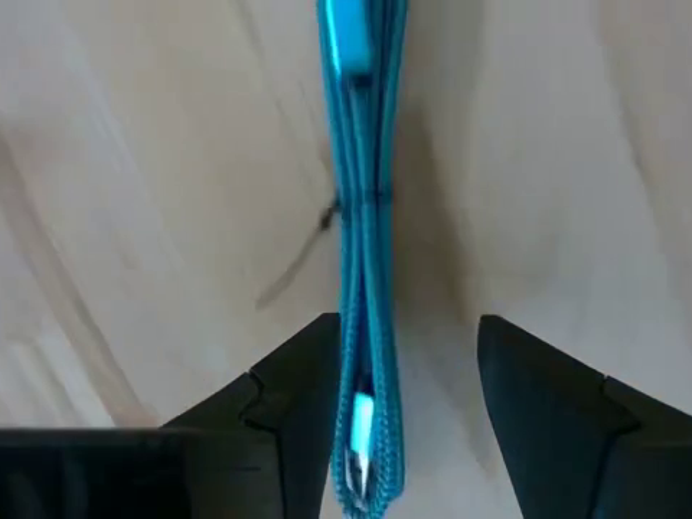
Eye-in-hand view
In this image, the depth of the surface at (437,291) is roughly 0.150m.
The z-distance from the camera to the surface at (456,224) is 0.146m.
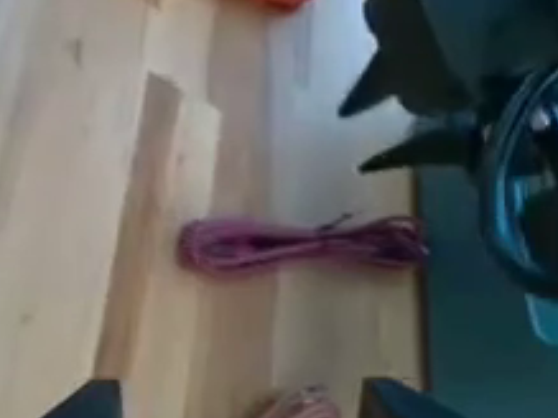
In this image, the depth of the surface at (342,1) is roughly 0.526m.
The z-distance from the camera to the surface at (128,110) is 0.373m.
